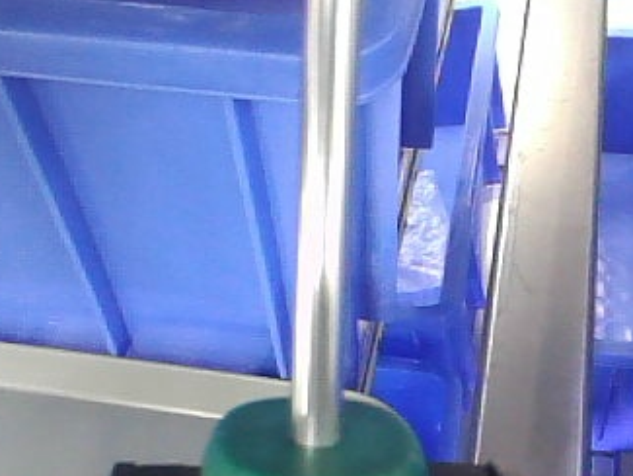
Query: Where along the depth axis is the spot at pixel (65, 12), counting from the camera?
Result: 10.1in
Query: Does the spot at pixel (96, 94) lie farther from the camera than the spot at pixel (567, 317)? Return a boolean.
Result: False
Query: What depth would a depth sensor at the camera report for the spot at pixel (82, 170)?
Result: 11.8in
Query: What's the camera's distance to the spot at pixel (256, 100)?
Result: 10.3in
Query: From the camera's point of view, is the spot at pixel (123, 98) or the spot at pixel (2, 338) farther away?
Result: The spot at pixel (2, 338)
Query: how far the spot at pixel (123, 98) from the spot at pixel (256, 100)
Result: 1.5in
